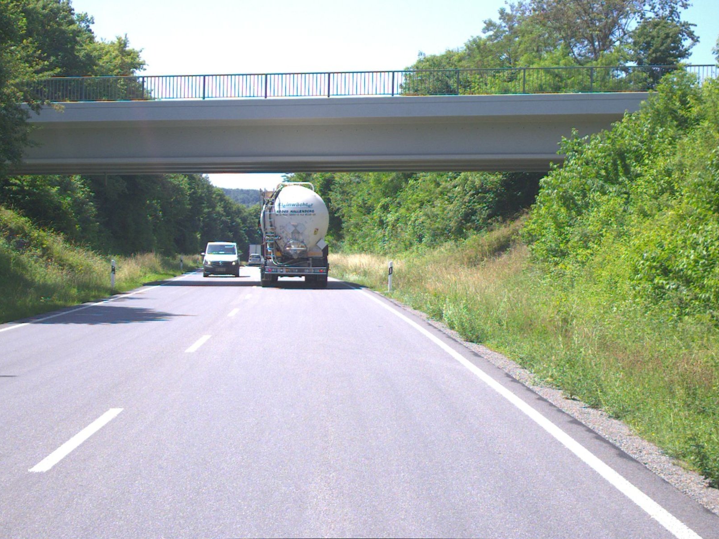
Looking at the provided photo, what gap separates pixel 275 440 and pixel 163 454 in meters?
1.23

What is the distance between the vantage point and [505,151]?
196 feet

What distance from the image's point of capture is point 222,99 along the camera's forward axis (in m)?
60.6

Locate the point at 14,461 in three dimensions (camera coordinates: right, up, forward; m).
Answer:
(-2.44, -1.35, 10.86)

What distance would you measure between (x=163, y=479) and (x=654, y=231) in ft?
102

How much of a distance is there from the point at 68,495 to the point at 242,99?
51757 mm

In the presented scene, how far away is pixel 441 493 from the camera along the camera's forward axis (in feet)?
31.2

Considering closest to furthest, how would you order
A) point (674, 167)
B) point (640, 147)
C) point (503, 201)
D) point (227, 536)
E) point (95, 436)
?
point (227, 536) → point (95, 436) → point (674, 167) → point (640, 147) → point (503, 201)

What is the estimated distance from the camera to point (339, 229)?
5614cm

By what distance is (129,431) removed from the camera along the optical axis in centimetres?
1257

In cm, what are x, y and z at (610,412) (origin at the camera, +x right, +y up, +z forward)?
(244, -137, 1492)

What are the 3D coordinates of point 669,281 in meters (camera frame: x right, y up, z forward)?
(6.60, -0.26, 32.86)

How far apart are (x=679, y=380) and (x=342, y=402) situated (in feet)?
11.4

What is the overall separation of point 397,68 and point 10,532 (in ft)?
171

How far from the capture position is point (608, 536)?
26.5 feet

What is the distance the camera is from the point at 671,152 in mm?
45771

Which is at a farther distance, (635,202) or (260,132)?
(260,132)

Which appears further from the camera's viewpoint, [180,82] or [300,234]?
[180,82]

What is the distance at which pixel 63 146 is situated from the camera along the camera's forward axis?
6339cm

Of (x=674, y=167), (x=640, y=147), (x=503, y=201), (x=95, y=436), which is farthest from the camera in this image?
(x=503, y=201)

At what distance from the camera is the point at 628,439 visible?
12.7 m

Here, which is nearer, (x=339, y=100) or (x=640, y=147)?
(x=640, y=147)

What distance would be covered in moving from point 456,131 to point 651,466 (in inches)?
1963
